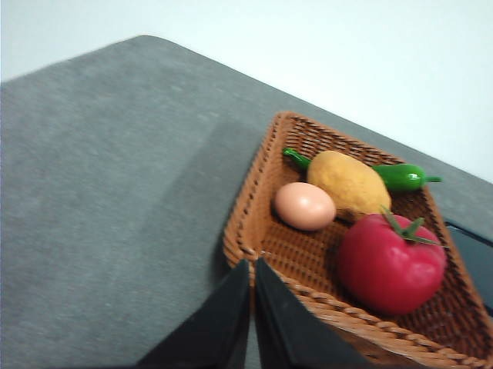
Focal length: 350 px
the yellow-orange fruit side relative to gripper (left/right): Right
fingertip proximity winner the green pepper vs the tomato: The tomato
tool tip to the egg: 194 mm
TCP to the yellow-orange fruit along tool axis: 215 mm
